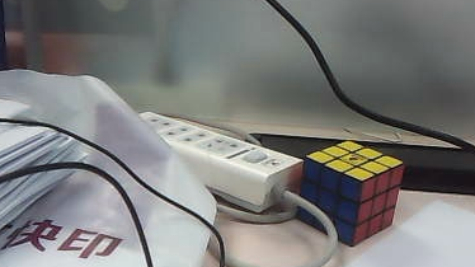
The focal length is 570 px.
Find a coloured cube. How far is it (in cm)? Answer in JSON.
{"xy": [351, 181], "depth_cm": 42.9}
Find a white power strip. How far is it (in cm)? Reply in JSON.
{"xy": [249, 174], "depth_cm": 46.0}
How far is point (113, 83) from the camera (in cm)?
67.4
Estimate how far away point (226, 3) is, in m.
0.621
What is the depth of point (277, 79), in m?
0.658
